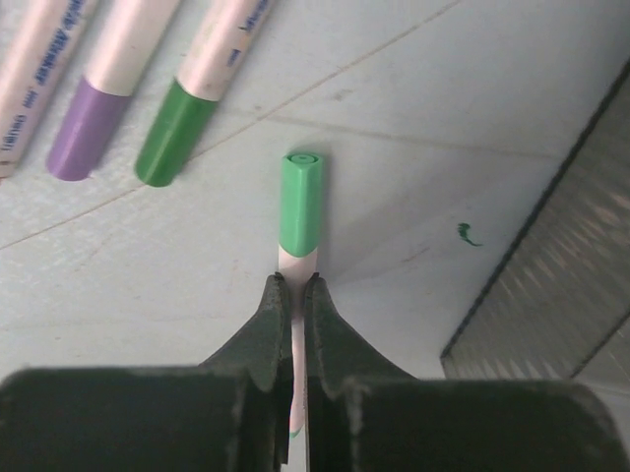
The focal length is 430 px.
Find the depth of pixel column 508, row 72.

About 0.120 m

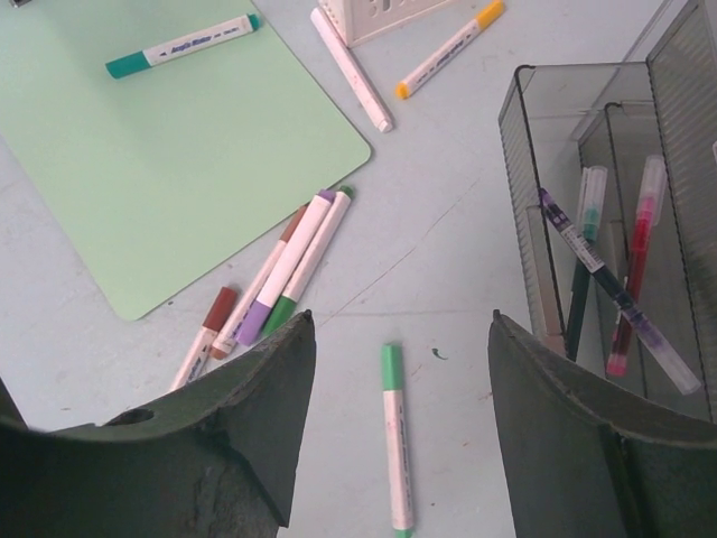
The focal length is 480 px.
Find the depth of pixel column 119, row 374.

About 0.347 m

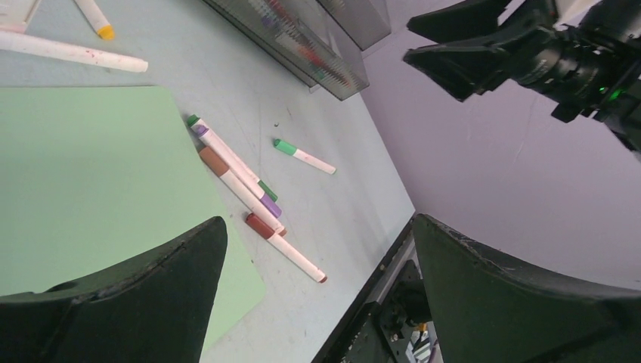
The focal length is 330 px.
Find the depth of pixel column 388, row 54.

About 0.738 m

